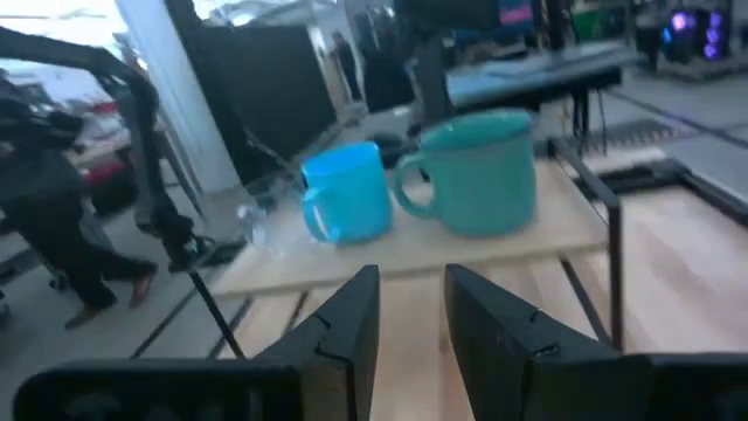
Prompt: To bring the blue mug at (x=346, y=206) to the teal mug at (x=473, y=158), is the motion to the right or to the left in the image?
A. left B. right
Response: B

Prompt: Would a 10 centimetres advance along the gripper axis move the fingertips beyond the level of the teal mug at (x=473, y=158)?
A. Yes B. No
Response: B

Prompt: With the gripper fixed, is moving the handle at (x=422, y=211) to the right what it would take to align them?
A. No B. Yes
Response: A

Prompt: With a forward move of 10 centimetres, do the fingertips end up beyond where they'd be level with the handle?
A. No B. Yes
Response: A

